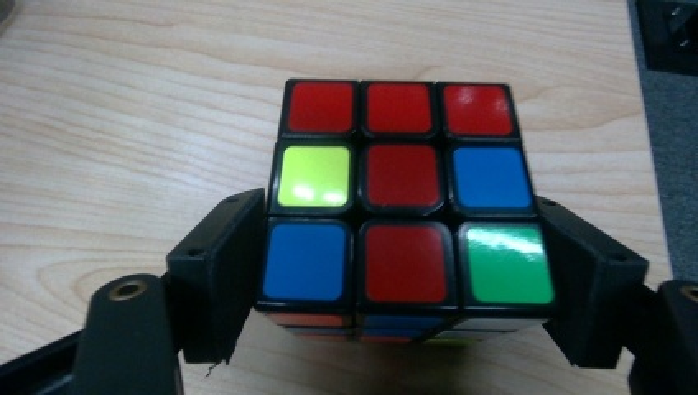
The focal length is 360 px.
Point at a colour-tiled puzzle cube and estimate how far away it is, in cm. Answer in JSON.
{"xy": [405, 262], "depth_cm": 6.9}
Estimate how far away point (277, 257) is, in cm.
7.1
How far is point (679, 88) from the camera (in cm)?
97.6
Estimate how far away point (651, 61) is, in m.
0.994
